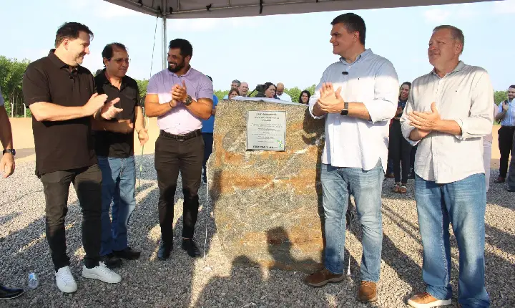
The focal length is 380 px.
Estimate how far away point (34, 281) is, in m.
3.438
